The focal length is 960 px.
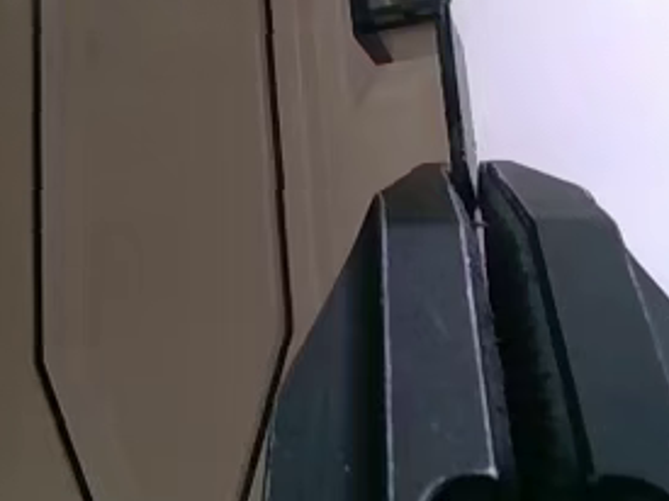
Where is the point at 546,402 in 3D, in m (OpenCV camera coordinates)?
(0.014, 0.010, 0.066)

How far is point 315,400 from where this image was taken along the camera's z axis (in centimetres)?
6.7

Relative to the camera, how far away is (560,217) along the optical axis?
0.079 m

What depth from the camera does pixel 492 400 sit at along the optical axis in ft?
0.218

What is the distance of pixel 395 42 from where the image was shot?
0.115 meters

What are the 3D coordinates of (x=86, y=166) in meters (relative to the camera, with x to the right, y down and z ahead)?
(-0.038, -0.013, 0.147)

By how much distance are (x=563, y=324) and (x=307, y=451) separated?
0.020m

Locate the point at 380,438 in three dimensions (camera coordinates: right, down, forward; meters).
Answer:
(0.003, 0.012, 0.063)

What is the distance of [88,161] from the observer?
146 millimetres

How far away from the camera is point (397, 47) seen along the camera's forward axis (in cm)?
11.6

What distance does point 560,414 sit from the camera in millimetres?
64

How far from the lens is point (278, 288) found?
13.5cm

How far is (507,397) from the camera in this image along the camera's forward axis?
70 mm
